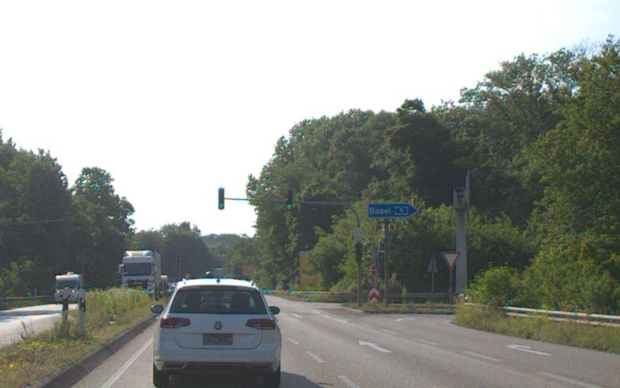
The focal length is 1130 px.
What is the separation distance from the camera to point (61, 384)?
14839mm

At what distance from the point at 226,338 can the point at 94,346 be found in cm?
814

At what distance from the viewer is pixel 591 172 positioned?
46.3 m

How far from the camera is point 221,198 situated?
210ft

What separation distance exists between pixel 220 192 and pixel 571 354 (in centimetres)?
4016

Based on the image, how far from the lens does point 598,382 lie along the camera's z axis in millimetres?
17938

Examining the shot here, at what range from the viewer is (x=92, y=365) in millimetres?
18508

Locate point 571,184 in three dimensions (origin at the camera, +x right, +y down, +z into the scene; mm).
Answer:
(10745, -341, 47767)

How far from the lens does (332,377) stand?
17862 millimetres

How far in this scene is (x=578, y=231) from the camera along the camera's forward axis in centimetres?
4814

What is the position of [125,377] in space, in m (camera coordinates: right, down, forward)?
(-2.83, 2.68, 17.13)

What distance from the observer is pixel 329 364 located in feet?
66.8

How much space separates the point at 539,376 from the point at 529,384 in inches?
55.0

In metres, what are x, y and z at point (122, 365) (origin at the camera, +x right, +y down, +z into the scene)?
(-3.26, 2.83, 19.42)

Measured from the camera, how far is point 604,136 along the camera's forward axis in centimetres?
4611
